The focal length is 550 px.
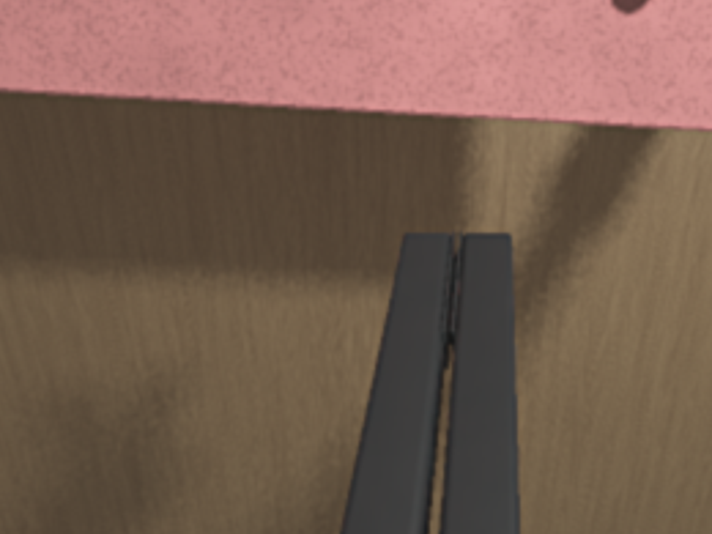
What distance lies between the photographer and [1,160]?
1125mm

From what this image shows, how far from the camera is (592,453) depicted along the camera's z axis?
3.805ft

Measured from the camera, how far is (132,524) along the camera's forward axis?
1.484 meters

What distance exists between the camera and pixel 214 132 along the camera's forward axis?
3.336 ft

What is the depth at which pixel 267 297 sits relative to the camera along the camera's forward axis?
114.4 centimetres

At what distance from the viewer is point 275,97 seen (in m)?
0.281

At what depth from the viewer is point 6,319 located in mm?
1281
